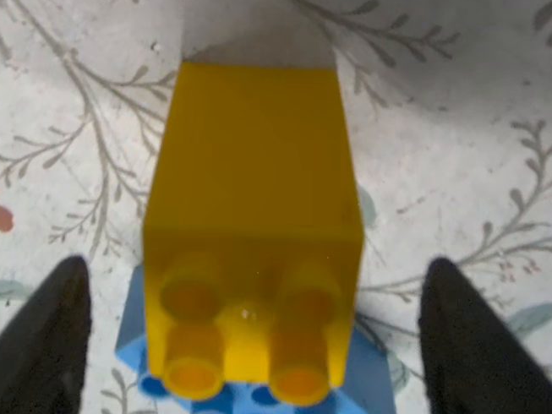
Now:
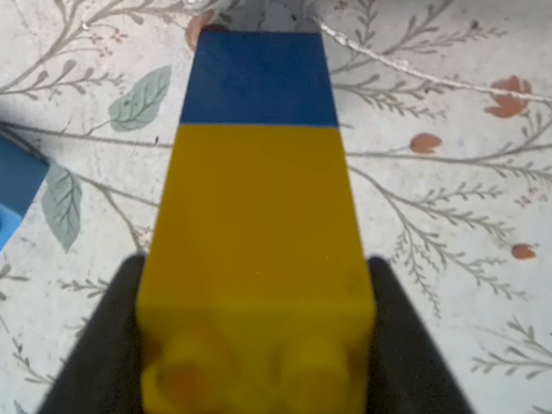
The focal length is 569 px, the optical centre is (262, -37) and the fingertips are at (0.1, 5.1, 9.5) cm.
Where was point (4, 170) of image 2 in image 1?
[376, 384]
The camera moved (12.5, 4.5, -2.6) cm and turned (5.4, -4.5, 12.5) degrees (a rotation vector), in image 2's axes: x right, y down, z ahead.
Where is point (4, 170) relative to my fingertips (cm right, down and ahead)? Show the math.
In image 1: (376, 384)
Lens distortion: small
Corrected for the turn = (376, 384) rotated by (-5.4, 4.5, -12.5) degrees = (539, 441)
Parallax in x = 539 − 4 = 535 px
Pixels from centre = 539 − 262 = 277 px
Depth = (focal length × move right − pixels from centre × move ahead) / parallax = (569 × 12.5 − 277 × (-2.6)) / 535 = (7112.5 − (-720.2)) / 535 = 7832.7 / 535 = 14.6 cm
Right of the camera ≈ -6.6 cm
Down from the camera ≈ 5.0 cm
Offset = (right, down, depth) − fingertips = (-6.6, 5.0, 14.6) − (0.1, 5.1, 9.5) = (-6.7, -0.1, 5.1) cm
Between the fingers? no
